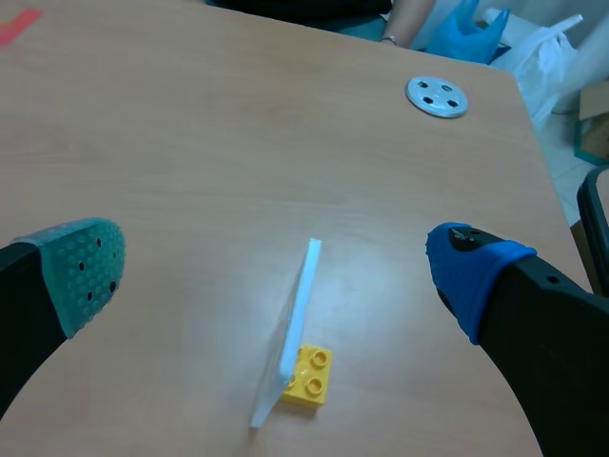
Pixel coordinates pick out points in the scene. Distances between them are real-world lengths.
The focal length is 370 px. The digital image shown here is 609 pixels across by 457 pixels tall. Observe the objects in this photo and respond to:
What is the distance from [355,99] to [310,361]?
308 millimetres

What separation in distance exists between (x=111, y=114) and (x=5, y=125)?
86 millimetres

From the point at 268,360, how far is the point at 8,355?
0.20 metres

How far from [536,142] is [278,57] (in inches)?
13.04

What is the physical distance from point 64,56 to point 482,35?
1540 millimetres

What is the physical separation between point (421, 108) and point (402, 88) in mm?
41

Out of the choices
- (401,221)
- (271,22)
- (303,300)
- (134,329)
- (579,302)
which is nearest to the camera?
(579,302)

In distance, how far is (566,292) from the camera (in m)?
0.07

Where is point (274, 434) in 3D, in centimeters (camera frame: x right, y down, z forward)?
(-2.3, 13.0, 23.0)

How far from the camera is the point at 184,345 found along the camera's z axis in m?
0.25

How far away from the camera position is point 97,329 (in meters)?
0.24

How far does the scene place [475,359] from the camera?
28.3cm

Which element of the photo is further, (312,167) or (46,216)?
(312,167)

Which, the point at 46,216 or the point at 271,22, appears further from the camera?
the point at 271,22

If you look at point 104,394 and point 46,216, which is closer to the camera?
point 104,394

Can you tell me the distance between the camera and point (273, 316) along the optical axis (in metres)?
0.27

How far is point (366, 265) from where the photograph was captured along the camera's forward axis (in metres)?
0.31

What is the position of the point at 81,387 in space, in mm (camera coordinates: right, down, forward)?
(-141, 98, 225)

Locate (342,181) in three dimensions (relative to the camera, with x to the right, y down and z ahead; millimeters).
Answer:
(30, -43, 359)

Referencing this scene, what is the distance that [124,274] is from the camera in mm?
269

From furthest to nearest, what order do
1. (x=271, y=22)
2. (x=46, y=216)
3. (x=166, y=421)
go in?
(x=271, y=22)
(x=46, y=216)
(x=166, y=421)

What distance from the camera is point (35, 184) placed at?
0.30 meters

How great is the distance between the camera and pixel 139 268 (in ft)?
0.90
